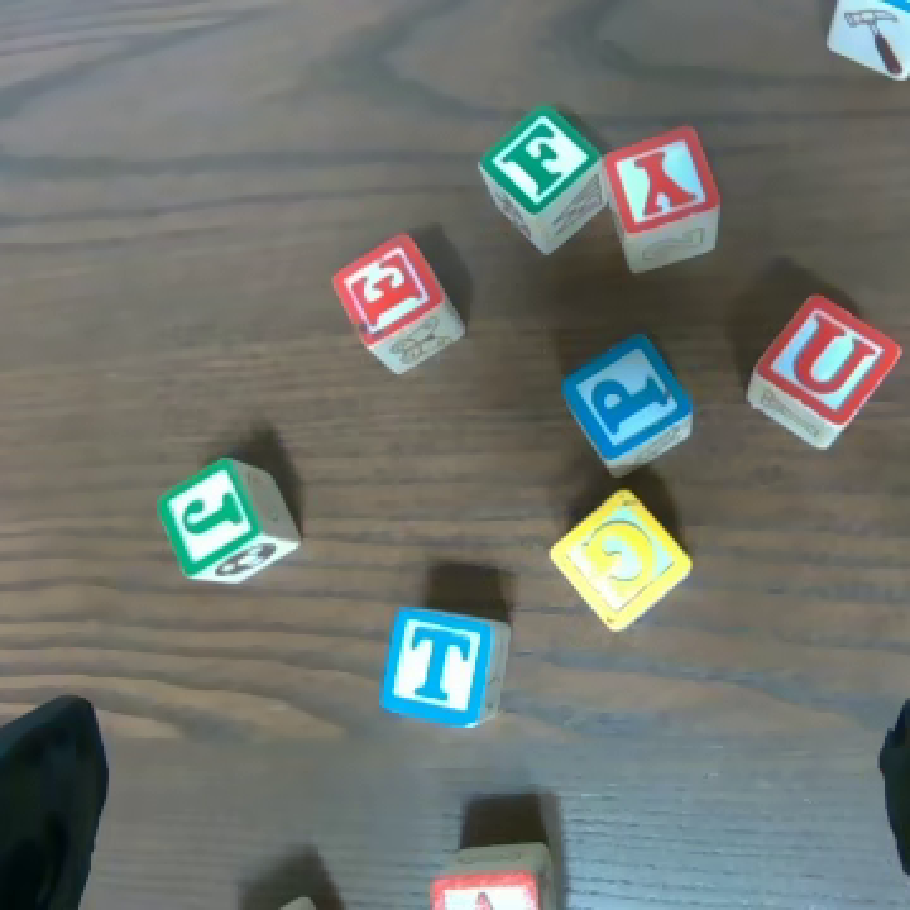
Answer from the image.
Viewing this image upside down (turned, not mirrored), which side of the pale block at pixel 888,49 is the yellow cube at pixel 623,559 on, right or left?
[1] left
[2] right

[2]

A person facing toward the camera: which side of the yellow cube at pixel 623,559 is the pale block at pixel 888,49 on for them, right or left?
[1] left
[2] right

[1]

